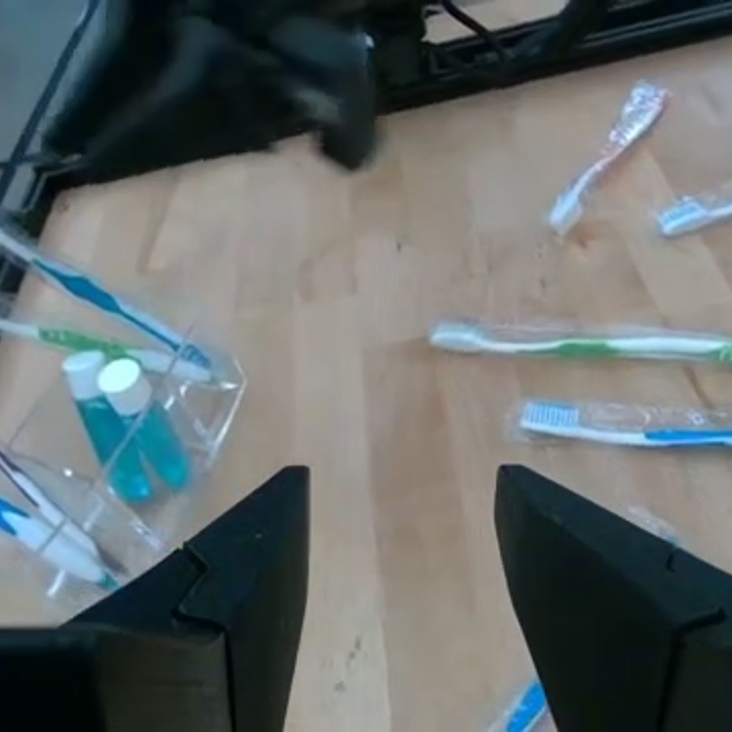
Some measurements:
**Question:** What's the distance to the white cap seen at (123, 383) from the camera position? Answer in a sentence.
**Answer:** The depth is 13.3 inches.

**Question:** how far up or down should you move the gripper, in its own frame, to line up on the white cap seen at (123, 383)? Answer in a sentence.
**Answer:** The TCP, moving up or down in the gripper frame to center on the white cap seen at (123, 383), needs to go 2.6 inches down.

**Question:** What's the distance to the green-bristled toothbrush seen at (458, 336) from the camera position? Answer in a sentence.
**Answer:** The depth is 16.7 inches.

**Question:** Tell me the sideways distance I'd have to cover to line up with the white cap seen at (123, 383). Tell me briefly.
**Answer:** From here, 4.8 inches to the left.

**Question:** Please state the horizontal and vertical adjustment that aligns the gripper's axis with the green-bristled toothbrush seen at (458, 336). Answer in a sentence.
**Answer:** You'd move 2.6 inches to the right and 2.7 inches down.

